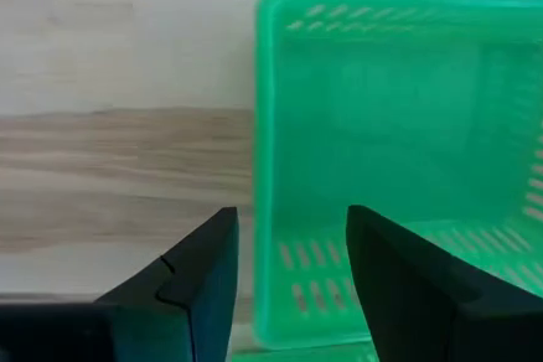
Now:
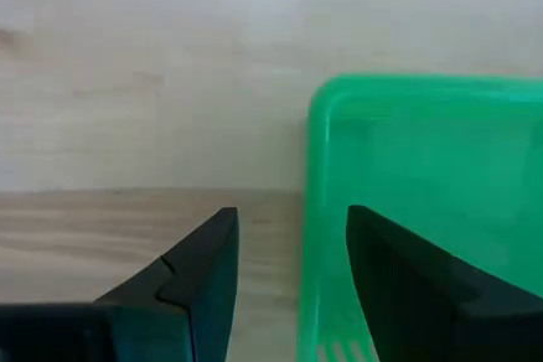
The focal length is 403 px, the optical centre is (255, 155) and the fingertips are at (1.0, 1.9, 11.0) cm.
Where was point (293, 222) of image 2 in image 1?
[250, 137]
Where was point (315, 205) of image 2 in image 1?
[264, 121]
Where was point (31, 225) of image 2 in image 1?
[23, 145]
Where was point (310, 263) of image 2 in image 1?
[265, 171]
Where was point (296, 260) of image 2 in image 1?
[251, 172]
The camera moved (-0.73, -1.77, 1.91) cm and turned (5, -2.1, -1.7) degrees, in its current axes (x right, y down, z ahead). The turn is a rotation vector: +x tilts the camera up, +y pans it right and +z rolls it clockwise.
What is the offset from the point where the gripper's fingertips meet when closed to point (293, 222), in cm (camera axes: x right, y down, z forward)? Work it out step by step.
Same point in image 1: (250, 137)
Lens distortion: small
With the camera's turn undone = (250, 137) rotated by (-5, 2.1, 1.7) degrees = (265, 172)
Shift in y = 172 − 222 = -50 px
Pixels from centre = 172 − 155 = 17 px
Depth = (focal length × move down − pixels from centre × move ahead) ÷ shift = (403 × (-1.77) − 17 × 1.91) ÷ (-50) = (-713.31 − 32.47) ÷ (-50) = -745.78 ÷ (-50) = 14.9 cm
Right of the camera = (x − centre x) × depth ÷ focal length = (293 − 255) × 14.9 ÷ 403 = 1.4 cm
Down from the camera = (y − centre y) × depth ÷ focal length = (222 − 155) × 14.9 ÷ 403 = 2.5 cm
From the fingertips = (right, down, depth) − fingertips = (1.4, 2.5, 14.9) − (1.0, 1.9, 11.0) = (0.4, 0.6, 3.9) cm
Between the fingers? no
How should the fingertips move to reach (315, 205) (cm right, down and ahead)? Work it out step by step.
Same point in image 1: (264, 121)
Lens distortion: small
With the camera's turn undone = (264, 121) rotated by (-5, 2.1, 1.7) degrees = (279, 157)
Shift in y = 157 − 205 = -48 px
Pixels from centre = 157 − 155 = 2 px
Depth = (focal length × move down − pixels from centre × move ahead) ÷ shift = (403 × (-1.77) − 2 × 1.91) ÷ (-48) = (-713.31 − 3.82) ÷ (-48) = -717.13 ÷ (-48) = 14.9 cm
Right of the camera = (x − centre x) × depth ÷ focal length = (315 − 255) × 14.9 ÷ 403 = 2.2 cm
Down from the camera = (y − centre y) × depth ÷ focal length = (205 − 155) × 14.9 ÷ 403 = 1.8 cm
From the fingertips = (right, down, depth) − fingertips = (2.2, 1.8, 14.9) − (1.0, 1.9, 11.0) = (1.2, -0.1, 3.9) cm
Between the fingers? no
